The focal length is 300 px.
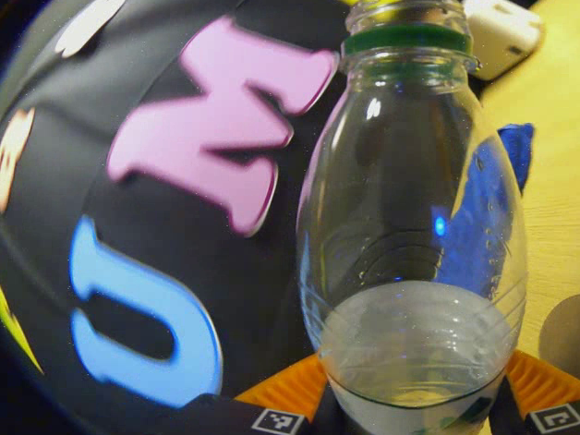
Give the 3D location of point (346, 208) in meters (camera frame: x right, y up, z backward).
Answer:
(0.015, 0.003, -0.075)

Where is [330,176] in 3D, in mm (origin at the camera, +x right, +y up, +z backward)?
(11, 12, -78)

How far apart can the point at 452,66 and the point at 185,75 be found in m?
0.540

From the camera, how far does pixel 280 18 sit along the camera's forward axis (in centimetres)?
47.7

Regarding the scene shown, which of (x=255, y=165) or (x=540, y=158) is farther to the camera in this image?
(x=255, y=165)

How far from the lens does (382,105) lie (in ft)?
0.232

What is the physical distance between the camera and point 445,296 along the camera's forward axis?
67 millimetres

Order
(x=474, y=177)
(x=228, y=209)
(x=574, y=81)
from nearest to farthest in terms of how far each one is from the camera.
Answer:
(x=474, y=177) < (x=574, y=81) < (x=228, y=209)

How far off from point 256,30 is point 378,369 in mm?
618

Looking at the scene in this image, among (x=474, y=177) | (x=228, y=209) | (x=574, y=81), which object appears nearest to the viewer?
(x=474, y=177)

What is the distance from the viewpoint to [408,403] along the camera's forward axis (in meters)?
0.071

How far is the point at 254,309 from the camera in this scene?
419 millimetres

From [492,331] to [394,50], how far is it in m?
0.097

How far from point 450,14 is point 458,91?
0.099 ft

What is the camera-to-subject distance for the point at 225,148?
437mm

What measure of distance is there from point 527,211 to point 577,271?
0.122 metres

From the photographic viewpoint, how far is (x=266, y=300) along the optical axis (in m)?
0.421

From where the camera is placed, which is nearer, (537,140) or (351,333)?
(351,333)

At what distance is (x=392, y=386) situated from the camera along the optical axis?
0.244ft

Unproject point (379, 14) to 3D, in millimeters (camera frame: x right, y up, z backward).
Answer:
(19, 69, -66)

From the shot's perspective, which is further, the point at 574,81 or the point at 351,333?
the point at 574,81

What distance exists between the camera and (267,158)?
424 mm

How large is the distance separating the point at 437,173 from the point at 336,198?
27 millimetres
